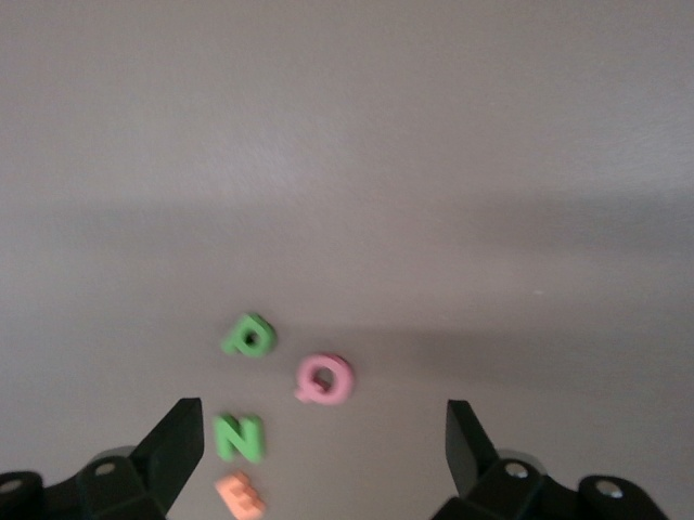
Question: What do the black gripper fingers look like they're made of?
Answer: Probably plastic or coated metal

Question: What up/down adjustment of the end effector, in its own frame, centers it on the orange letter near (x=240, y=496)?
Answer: Looks like 0.114 m down.

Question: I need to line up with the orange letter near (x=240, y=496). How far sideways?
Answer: 0.068 m to the left.

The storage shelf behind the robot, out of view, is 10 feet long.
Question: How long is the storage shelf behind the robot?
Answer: The storage shelf is 10 feet long.

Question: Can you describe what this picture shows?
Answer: A few colourful letter-shaped pieces lie on a plain, greyish surface with soft reflections and shadows. Two black gripper fingers reach in from the bottom corners, one on each side. Most of the surface is empty.

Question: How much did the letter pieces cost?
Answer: Can't tell from the photo

